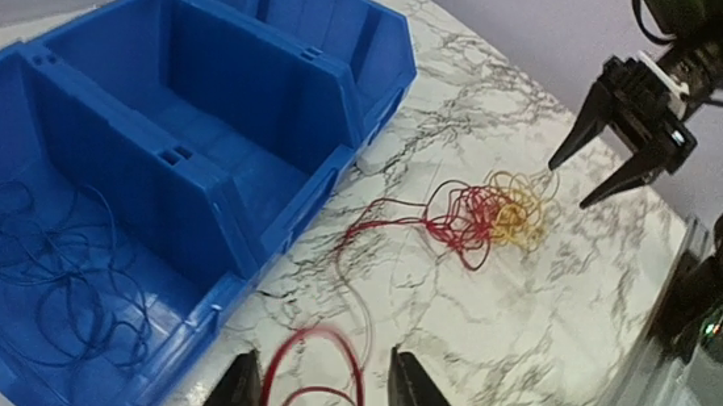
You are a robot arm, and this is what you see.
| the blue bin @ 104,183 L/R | left |
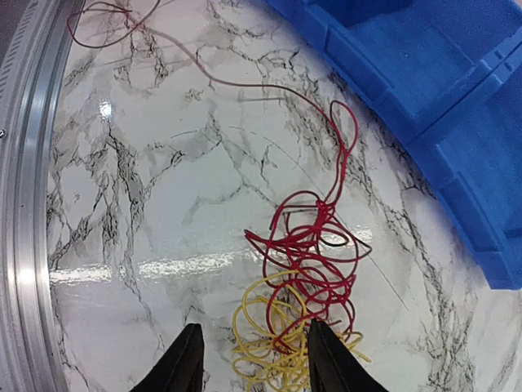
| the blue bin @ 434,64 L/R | right |
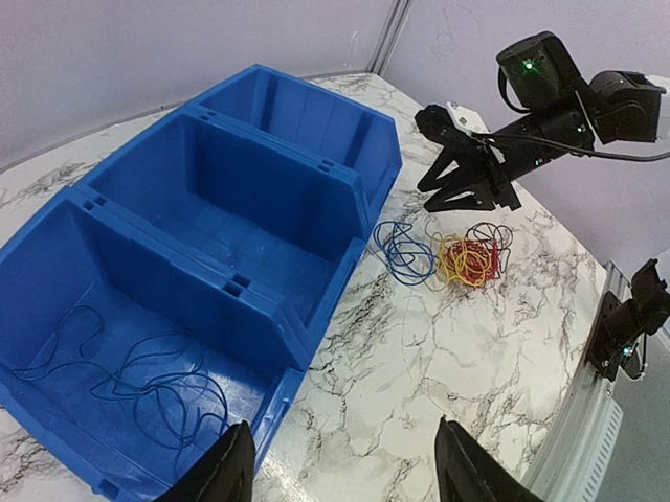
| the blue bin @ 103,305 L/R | left |
